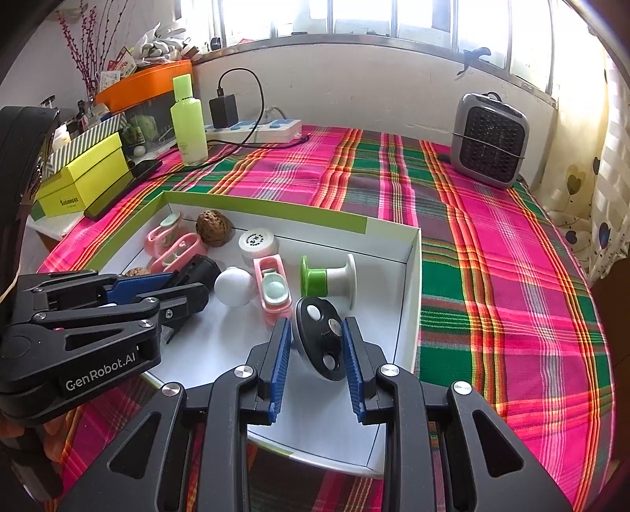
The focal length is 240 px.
Order pixel (354,68) and pixel (330,309) by distance to the camera: which is closest?

pixel (330,309)

pixel (310,460) vs pixel (474,359), which is further away

pixel (474,359)

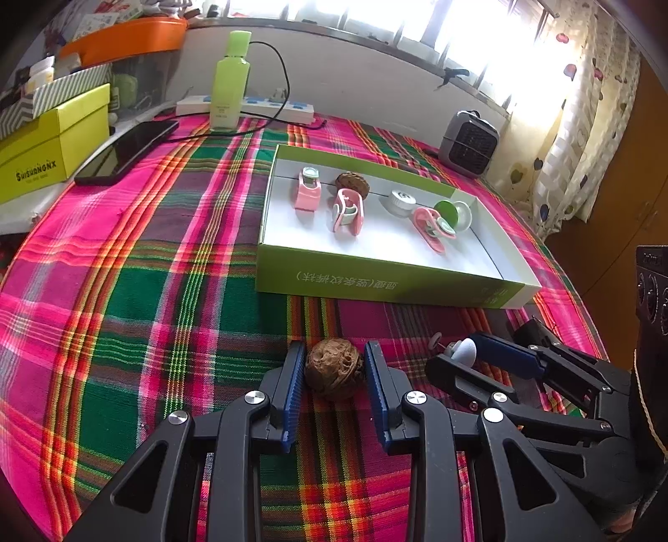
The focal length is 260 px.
Order pixel (163,186) and pixel (416,365) by distance to the camera: which is closest?

pixel (416,365)

pixel (366,422) vs pixel (470,123), which is further away

pixel (470,123)

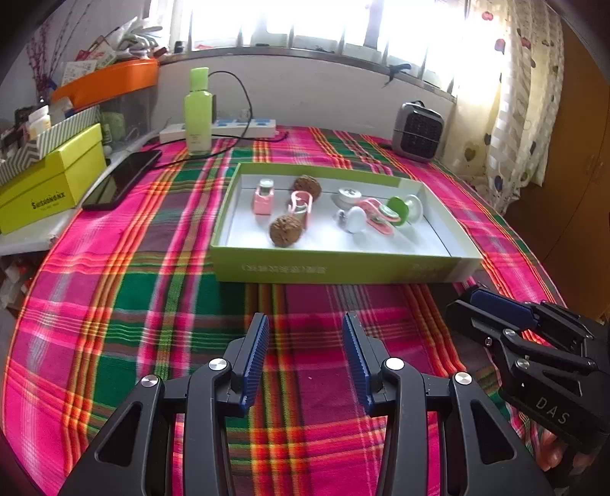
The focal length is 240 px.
Order pixel (321,79) and pixel (296,435) by distance to the camera: which is closest?

pixel (296,435)

pixel (265,432) vs pixel (365,293), which is further away

pixel (365,293)

